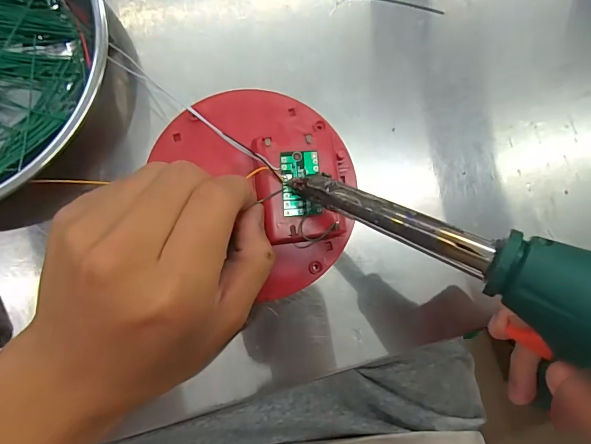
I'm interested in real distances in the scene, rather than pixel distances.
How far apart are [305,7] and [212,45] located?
0.217 feet

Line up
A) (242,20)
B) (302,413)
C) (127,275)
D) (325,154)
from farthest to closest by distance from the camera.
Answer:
(302,413)
(242,20)
(325,154)
(127,275)

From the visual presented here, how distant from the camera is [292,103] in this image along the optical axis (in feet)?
0.76

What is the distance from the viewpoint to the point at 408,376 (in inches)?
13.26

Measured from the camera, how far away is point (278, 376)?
0.31m

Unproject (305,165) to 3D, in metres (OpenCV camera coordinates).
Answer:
(0.005, -0.031, 0.211)

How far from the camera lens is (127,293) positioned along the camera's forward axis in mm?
131

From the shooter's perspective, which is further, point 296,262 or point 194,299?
point 296,262

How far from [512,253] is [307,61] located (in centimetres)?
17.0

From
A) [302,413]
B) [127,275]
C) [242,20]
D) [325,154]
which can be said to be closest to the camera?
[127,275]

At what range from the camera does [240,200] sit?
16.2cm

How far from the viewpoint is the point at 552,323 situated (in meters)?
0.13

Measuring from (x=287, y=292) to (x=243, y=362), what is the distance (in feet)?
0.40

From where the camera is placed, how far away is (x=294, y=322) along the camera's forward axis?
33.0 cm

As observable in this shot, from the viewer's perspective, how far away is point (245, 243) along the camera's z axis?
18.1cm

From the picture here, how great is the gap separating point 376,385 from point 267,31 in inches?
11.60

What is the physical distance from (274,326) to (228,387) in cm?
5.9

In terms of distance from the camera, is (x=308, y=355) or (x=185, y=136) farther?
(x=308, y=355)

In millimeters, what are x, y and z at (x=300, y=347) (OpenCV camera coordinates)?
(4, 107, 326)

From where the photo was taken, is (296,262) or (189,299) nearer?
(189,299)

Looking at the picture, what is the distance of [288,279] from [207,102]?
4.51 inches

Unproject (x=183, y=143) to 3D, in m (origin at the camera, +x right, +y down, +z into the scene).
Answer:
(-0.066, -0.046, 0.223)

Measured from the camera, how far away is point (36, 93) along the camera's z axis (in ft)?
0.71
